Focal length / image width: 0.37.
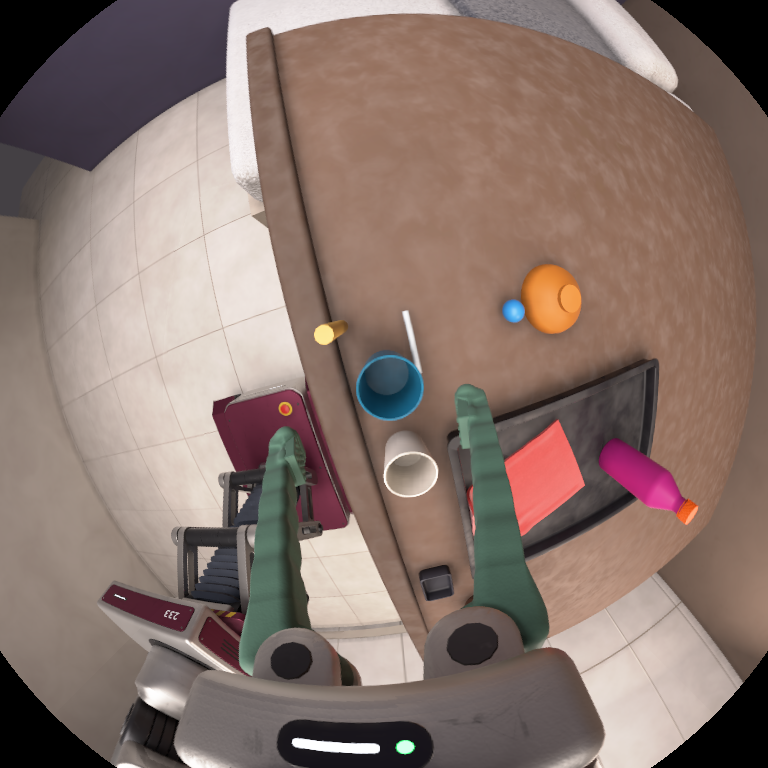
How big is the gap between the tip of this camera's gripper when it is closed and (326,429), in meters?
0.197

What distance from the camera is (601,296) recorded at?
1.111 ft

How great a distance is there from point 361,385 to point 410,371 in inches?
2.53

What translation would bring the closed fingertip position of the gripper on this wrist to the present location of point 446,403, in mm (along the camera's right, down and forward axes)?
(88, 2, 199)

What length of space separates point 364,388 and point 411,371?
58mm

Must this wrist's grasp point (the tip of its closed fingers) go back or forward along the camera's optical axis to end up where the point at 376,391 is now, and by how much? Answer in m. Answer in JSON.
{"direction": "forward", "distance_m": 0.182}

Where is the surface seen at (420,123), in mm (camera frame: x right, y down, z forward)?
(51, -361, 270)

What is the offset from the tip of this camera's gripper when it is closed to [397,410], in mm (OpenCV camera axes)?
(19, 4, 134)

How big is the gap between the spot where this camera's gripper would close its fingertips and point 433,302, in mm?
218

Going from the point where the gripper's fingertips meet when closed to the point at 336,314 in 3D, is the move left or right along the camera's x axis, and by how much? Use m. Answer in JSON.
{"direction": "left", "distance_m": 0.054}

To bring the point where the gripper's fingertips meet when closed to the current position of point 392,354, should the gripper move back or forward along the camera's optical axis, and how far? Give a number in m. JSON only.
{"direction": "forward", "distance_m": 0.111}

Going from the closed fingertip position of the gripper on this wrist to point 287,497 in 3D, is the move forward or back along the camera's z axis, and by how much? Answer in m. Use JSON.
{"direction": "back", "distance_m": 0.069}

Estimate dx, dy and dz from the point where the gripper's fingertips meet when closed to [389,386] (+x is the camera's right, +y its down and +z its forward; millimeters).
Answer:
(11, -21, 181)

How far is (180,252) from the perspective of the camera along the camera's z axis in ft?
3.190

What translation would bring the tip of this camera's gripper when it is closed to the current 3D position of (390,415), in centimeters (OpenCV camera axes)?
(1.1, 0.9, 12.5)

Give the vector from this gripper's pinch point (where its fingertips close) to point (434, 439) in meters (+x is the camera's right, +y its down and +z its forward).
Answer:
(0.074, 0.053, 0.212)

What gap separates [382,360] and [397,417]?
0.279ft

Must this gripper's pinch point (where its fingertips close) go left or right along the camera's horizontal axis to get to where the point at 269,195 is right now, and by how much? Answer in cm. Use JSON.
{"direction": "left", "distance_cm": 13.8}

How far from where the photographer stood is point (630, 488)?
1.022 feet

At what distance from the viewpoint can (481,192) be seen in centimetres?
30.0
